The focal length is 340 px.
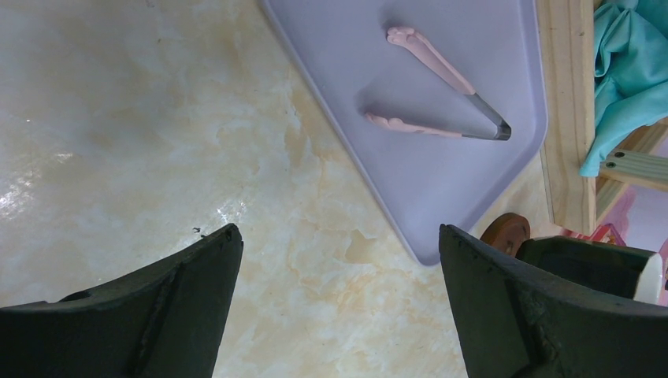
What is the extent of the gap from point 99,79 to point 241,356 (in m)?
0.207

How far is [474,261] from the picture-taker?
4.38 inches

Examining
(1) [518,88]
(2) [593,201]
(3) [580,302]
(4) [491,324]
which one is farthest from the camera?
(2) [593,201]

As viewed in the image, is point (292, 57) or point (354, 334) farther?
point (354, 334)

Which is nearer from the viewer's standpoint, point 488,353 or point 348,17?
point 488,353

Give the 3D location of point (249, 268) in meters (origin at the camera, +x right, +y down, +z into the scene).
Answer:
(-0.063, 0.055, 0.235)

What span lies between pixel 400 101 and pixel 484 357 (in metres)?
0.197

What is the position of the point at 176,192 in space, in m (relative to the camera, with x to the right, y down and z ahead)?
(-0.093, 0.002, 0.193)

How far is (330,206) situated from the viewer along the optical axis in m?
0.258

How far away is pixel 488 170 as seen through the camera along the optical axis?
35.6cm

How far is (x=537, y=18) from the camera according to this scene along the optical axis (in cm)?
30.3

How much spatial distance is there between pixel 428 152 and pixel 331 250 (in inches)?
4.69

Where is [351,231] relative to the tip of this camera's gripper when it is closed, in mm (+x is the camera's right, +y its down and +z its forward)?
(10, 15, 129)

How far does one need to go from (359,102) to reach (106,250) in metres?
0.179

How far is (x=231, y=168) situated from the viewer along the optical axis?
8.12 inches

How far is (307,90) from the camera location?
0.218 metres

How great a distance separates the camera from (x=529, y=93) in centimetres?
35.2

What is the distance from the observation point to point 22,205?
0.157 m

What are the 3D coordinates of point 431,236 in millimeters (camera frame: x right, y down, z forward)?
(91, 47, 337)

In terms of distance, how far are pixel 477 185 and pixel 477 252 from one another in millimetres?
265

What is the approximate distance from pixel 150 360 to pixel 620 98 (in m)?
0.468

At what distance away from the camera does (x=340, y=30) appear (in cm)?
21.5

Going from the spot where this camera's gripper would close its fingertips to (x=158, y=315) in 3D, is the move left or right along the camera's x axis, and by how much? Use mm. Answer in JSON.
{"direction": "left", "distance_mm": 43}

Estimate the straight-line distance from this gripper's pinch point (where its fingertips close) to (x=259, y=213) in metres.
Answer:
0.094

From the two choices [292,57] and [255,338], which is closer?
[292,57]

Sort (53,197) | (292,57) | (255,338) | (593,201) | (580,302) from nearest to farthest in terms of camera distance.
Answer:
(580,302) < (53,197) < (292,57) < (255,338) < (593,201)

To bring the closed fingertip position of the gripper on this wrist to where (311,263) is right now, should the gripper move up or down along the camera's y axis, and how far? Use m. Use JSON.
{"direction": "down", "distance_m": 0.039}
